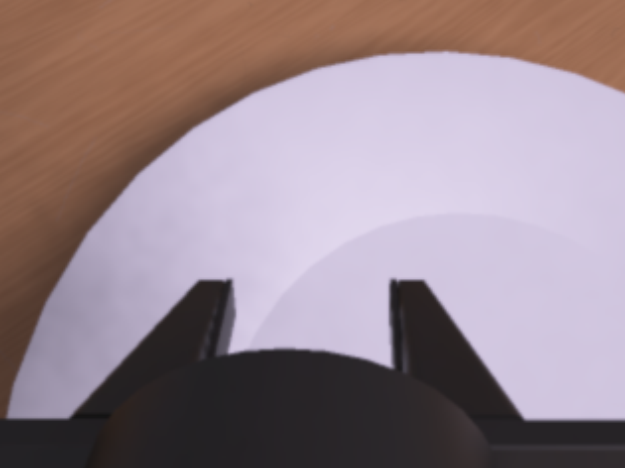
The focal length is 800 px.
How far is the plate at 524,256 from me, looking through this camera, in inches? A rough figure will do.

approx. 10 inches

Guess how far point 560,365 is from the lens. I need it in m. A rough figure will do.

approx. 0.24 meters

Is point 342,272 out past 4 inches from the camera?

yes

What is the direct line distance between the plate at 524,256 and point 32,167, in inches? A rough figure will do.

approx. 6 inches

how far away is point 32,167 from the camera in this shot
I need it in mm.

approx. 257 millimeters

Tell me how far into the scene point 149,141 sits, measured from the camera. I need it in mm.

approx. 264 millimeters

